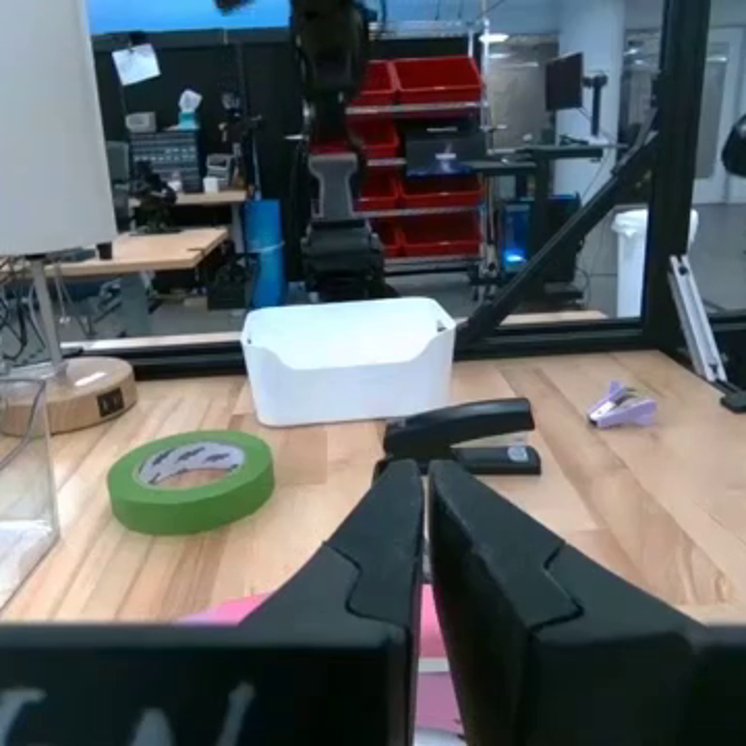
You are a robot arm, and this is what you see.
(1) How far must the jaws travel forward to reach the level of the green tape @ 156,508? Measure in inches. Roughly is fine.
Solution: Around 12 in forward.
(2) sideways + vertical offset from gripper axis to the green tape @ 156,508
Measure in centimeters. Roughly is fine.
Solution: Go 15 cm to the left and 18 cm down.
